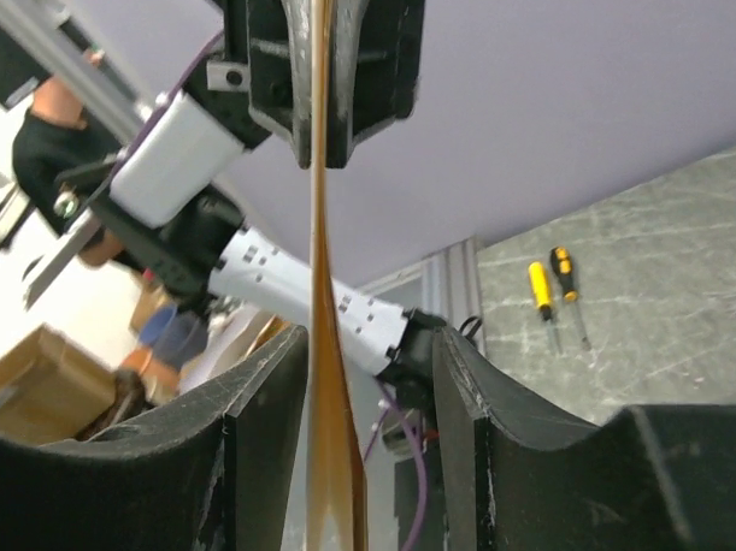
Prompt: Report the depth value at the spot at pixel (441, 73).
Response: 25.4 in

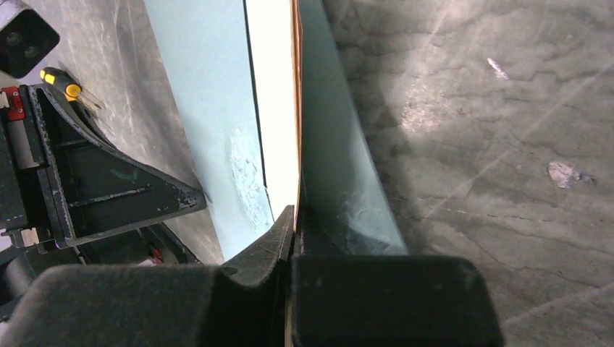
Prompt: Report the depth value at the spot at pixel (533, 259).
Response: 3.5 in

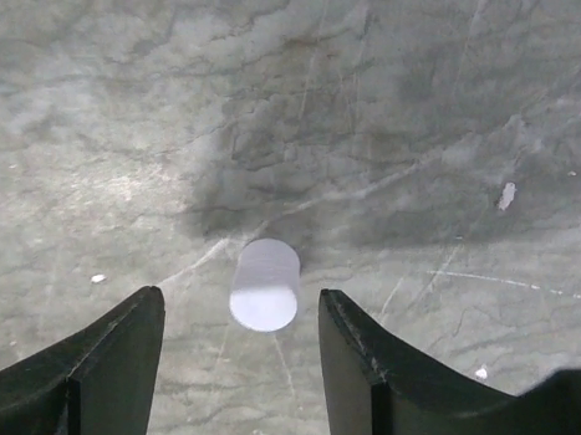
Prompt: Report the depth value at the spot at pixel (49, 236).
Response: 6.7 in

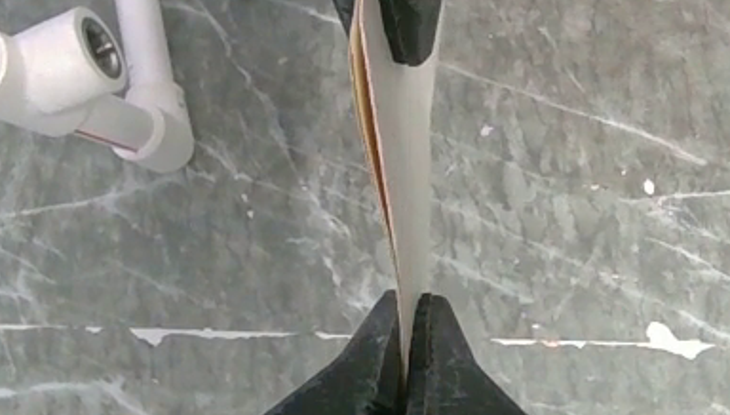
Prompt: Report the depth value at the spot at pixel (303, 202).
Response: 19.1 in

